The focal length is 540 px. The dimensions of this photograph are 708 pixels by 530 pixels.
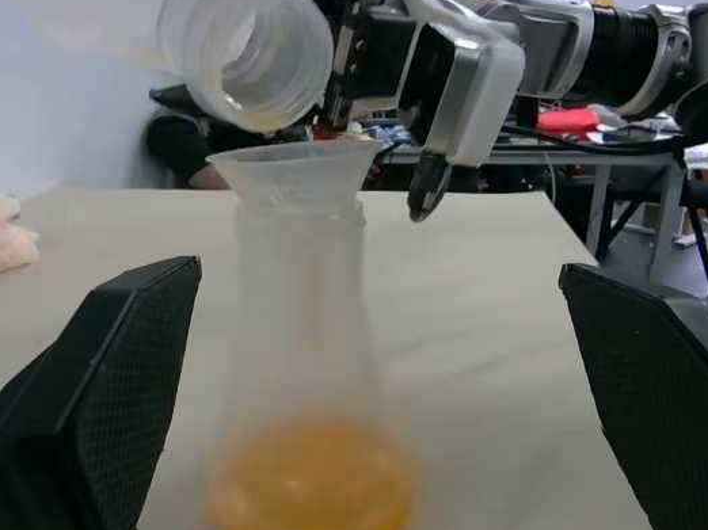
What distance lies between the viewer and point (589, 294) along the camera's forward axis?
9.2 cm

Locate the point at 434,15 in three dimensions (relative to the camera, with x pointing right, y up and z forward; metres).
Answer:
(0.031, 0.098, 0.205)

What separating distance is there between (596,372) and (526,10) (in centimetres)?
24.2

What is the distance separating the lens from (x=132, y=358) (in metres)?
0.069

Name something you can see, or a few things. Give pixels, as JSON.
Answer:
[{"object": "orange liquid", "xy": [308, 507]}, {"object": "bottle", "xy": [299, 311]}, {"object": "funnel", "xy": [299, 167]}]

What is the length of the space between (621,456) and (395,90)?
16.2 centimetres

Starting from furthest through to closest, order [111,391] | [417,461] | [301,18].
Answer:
[417,461]
[301,18]
[111,391]

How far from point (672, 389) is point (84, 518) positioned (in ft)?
0.240

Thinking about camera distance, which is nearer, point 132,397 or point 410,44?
point 132,397

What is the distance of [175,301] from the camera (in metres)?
0.086

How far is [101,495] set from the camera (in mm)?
62

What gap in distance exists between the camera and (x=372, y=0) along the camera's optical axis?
199 mm

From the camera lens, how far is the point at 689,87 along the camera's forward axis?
11.28 inches

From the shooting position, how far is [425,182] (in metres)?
0.229

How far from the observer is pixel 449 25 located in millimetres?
202

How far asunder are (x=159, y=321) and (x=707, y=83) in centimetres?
31.0

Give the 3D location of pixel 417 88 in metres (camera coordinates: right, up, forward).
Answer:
(0.025, 0.070, 0.210)

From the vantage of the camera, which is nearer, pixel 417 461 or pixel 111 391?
pixel 111 391
